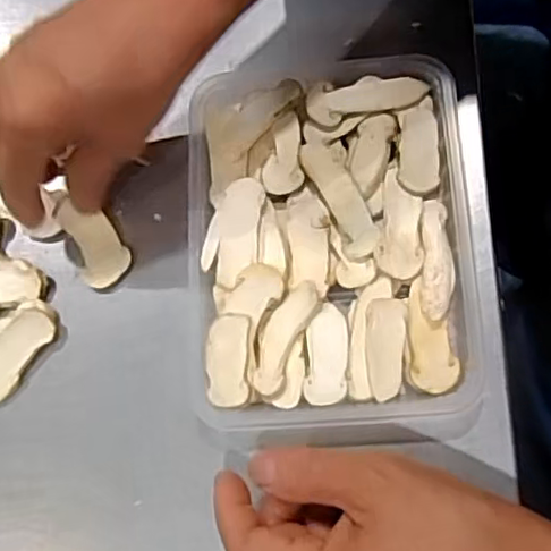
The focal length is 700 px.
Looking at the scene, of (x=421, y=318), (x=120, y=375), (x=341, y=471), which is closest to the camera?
(x=341, y=471)

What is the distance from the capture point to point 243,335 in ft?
1.09

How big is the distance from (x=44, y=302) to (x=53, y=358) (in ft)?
0.10

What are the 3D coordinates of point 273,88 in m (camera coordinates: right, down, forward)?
(-0.001, -0.097, 0.362)

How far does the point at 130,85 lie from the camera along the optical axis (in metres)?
0.29

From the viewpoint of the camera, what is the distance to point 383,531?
26.1 centimetres

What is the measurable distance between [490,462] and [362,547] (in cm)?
9.1

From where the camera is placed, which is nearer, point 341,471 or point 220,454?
point 341,471

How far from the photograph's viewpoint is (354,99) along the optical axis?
0.36 meters

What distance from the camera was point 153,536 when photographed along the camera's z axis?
337 millimetres

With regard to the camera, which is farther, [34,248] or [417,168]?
[34,248]

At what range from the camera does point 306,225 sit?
34.5 centimetres

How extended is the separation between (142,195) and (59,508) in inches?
6.35

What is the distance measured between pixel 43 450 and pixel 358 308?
169 millimetres

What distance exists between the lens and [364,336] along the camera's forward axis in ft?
1.07

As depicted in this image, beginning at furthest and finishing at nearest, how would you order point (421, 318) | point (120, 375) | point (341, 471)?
point (120, 375) → point (421, 318) → point (341, 471)

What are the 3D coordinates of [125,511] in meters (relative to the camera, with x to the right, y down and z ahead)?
(-0.070, 0.111, 0.342)

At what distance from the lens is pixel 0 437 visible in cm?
36.2

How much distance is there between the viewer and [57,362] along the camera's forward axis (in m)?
0.37

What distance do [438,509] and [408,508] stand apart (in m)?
0.01

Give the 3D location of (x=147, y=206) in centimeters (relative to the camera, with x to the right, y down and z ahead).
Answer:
(-6.8, -3.7, 38.1)

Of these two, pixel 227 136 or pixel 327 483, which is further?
pixel 227 136

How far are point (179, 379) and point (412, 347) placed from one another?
0.382 ft
